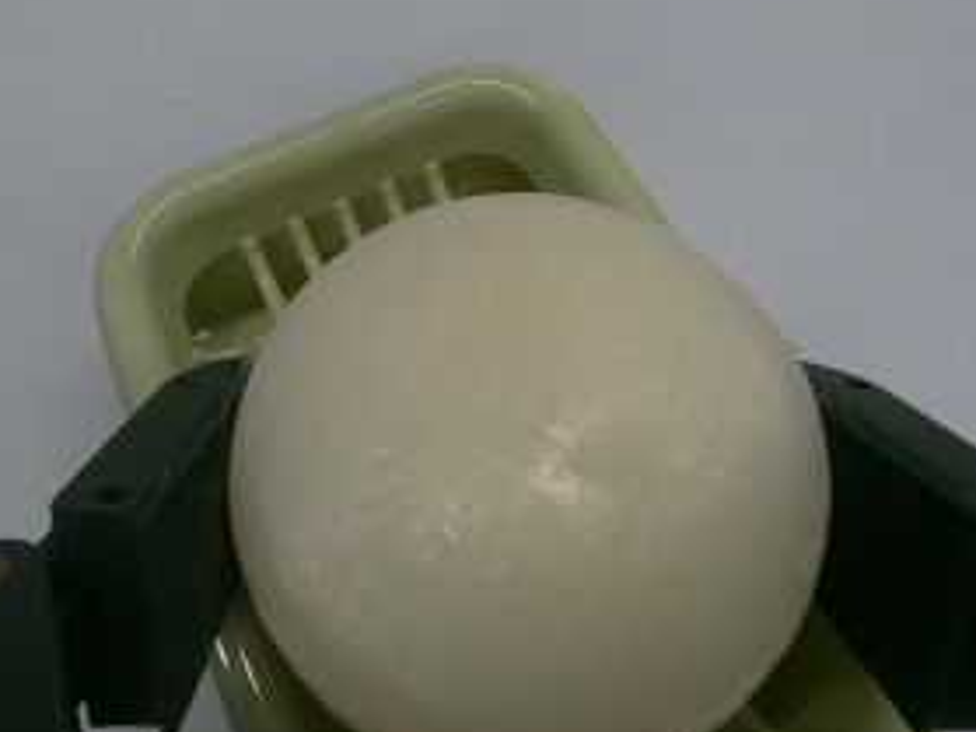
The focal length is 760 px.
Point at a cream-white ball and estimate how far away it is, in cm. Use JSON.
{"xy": [529, 467], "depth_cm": 6.9}
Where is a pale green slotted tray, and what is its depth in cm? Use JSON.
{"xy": [225, 236], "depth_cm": 12.7}
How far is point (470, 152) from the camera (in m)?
0.135
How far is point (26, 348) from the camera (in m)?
0.148
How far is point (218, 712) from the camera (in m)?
0.120
